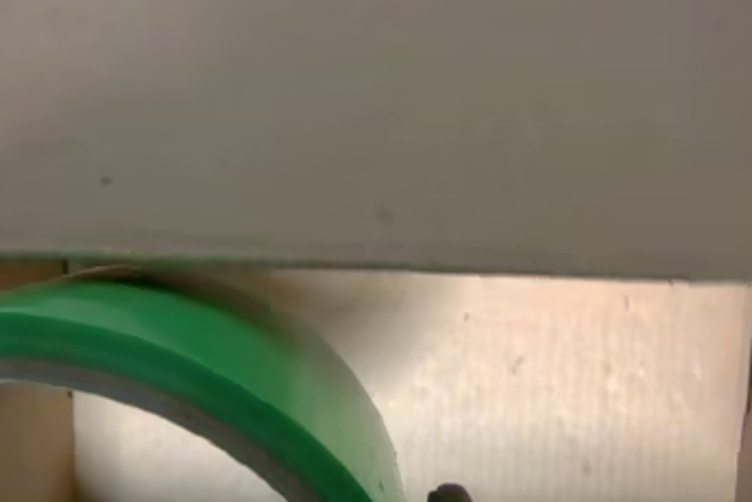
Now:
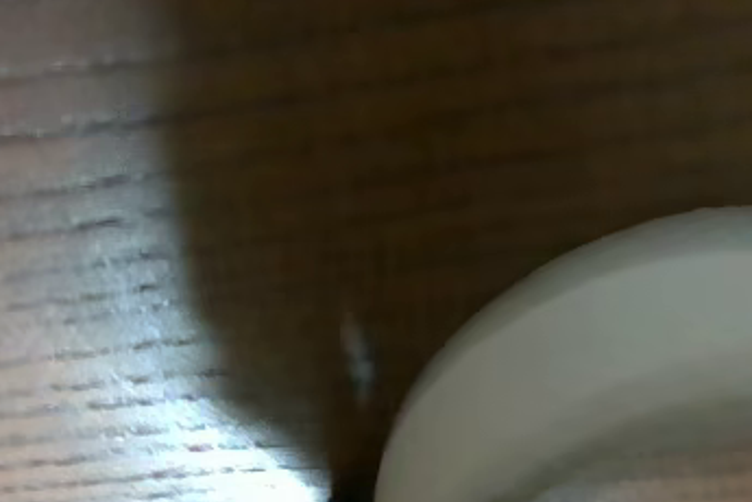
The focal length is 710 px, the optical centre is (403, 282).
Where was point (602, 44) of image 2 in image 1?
out of view
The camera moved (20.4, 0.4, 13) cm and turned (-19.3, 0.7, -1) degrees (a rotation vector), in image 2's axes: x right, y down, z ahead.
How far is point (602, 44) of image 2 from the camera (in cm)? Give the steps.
Match in image 1: out of view, so can't triangulate
Depth ≈ 6.8 cm
